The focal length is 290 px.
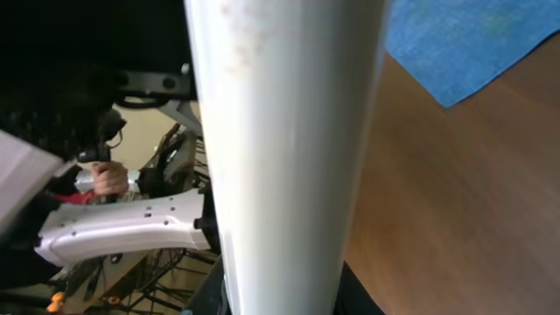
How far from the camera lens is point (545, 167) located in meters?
0.27

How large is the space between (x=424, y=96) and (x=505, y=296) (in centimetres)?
25.9

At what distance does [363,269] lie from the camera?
1.147 feet

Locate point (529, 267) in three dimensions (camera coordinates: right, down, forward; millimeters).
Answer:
(213, 91, 242)

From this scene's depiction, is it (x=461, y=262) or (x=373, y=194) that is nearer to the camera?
(x=461, y=262)

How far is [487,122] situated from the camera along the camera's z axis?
322 millimetres

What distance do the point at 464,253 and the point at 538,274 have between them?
5.5 centimetres

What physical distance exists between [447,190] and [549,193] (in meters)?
0.08

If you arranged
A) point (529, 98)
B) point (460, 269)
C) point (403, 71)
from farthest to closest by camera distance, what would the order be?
point (403, 71)
point (529, 98)
point (460, 269)

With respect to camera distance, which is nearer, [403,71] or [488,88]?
[488,88]

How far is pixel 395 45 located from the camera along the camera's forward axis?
0.49m

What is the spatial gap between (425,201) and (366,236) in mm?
84

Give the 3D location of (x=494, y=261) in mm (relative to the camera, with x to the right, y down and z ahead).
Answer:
(198, 93, 260)

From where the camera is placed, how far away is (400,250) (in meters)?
0.33

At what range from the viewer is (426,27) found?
45.8 cm

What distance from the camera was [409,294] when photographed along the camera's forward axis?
11.76 inches

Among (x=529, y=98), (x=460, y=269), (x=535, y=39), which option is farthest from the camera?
(x=535, y=39)

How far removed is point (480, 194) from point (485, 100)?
0.12 metres

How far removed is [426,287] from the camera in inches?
11.43

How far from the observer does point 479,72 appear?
1.164 ft

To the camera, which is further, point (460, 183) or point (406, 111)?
point (406, 111)

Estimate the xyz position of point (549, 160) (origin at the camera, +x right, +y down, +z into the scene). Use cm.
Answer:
(25.3, 0.1, 26.6)

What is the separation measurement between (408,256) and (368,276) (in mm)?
54
